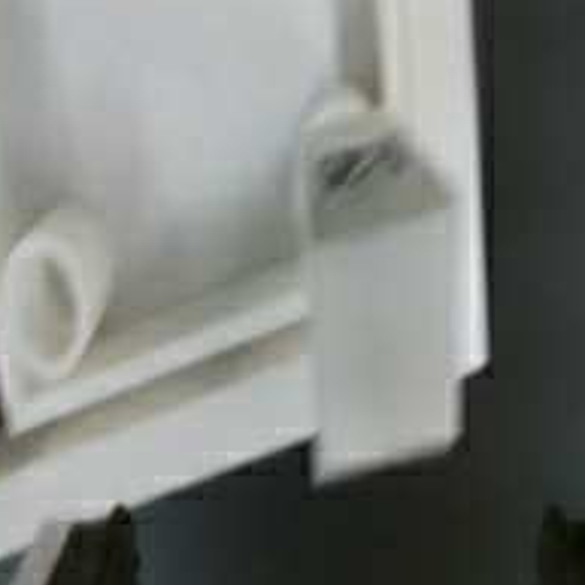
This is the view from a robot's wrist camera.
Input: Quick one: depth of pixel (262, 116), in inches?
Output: Roughly 8 inches from the viewpoint.
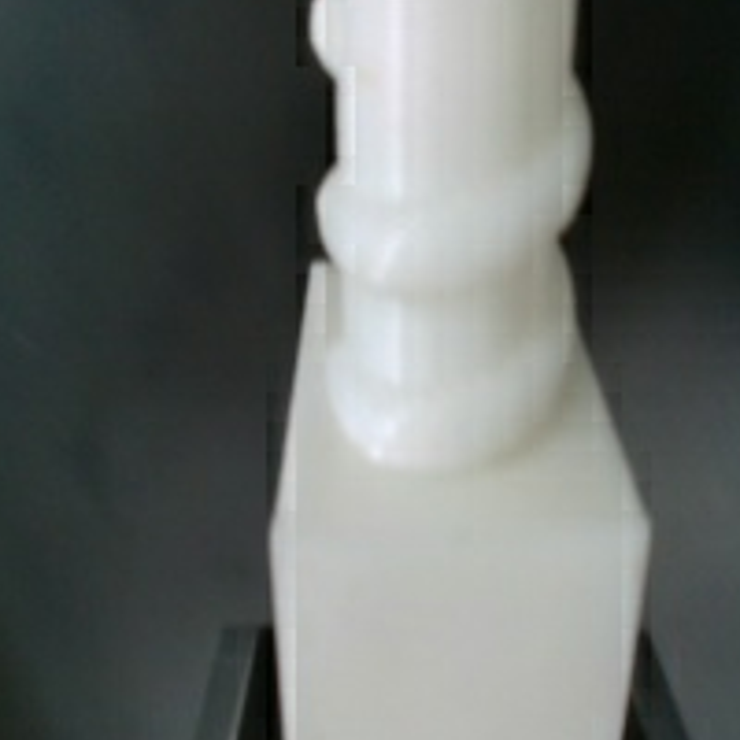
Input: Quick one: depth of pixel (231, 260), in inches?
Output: Roughly 4 inches from the viewpoint.
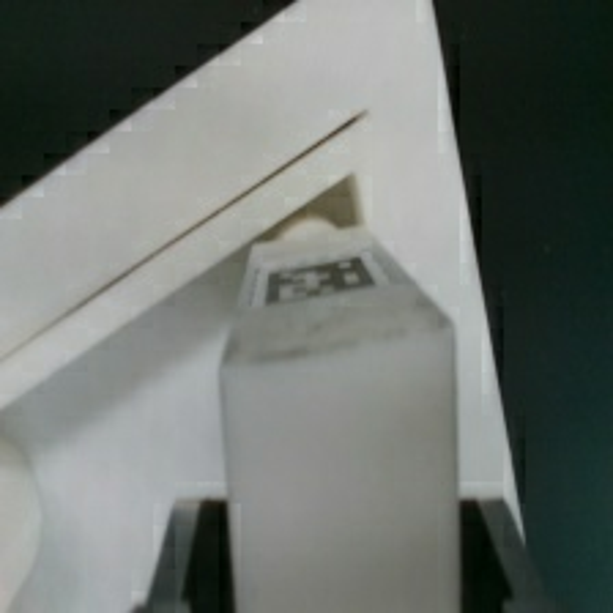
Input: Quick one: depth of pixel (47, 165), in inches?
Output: Roughly 6 inches from the viewpoint.
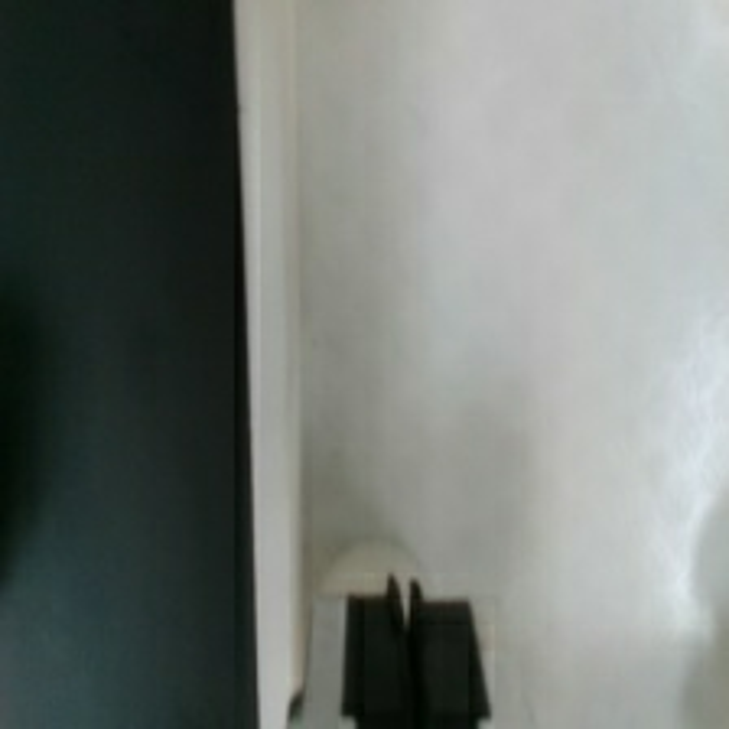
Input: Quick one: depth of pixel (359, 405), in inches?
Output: Roughly 5 inches from the viewpoint.
